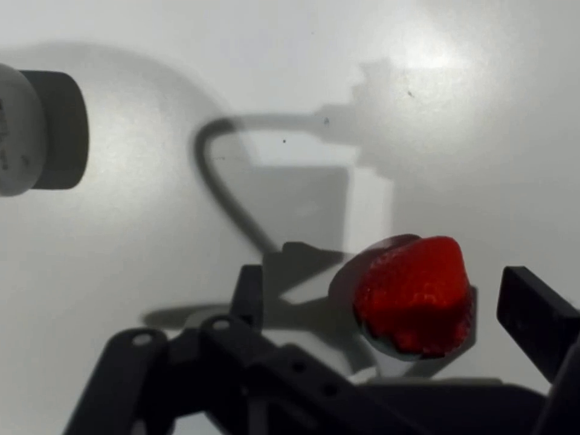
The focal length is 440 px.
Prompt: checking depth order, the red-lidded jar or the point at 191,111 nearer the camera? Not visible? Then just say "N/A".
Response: N/A

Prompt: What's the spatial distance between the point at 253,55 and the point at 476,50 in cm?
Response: 9.0 cm

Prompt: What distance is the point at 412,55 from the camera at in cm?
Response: 17.8 cm

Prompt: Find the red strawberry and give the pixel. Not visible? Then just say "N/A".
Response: 418,286

